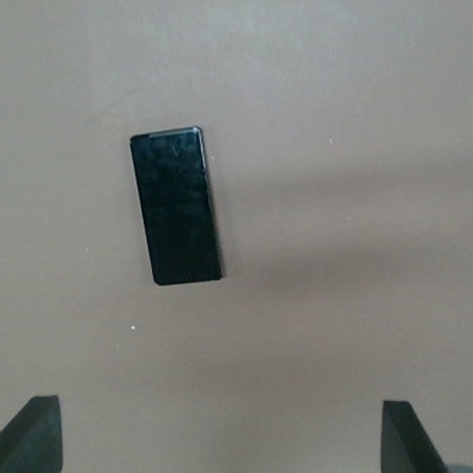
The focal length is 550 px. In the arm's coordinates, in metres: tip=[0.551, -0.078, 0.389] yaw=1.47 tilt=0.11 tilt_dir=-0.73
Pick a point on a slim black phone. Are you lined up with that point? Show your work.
Slim black phone: pixel (169, 156)
Going straight down, the gripper lands at: (272, 194)
Gap right in the picture ≈ -0.103 m
Gap up in the picture ≈ 0.040 m
Picture right, in the arm's axes = (cos(yaw), sin(yaw)) = (cos(1.47), sin(1.47)) = (0.101, 0.995)
Picture up, in the arm's axes = (-sin(yaw), cos(yaw)) = (-0.995, 0.101)
Move = gap right * picture right + gap up * picture up = -0.103 * (0.101, 0.995) + 0.040 * (-0.995, 0.101) = (-0.050, -0.098) m
Target = tip + move = (0.551, -0.078) + (-0.050, -0.098) = (0.501, -0.176) m
Distance to move = sqrt((-0.050)^2 + (-0.098)^2) = 0.110 m
Lined up (within 0.02 m)? 0.110 >= 0.02, so no
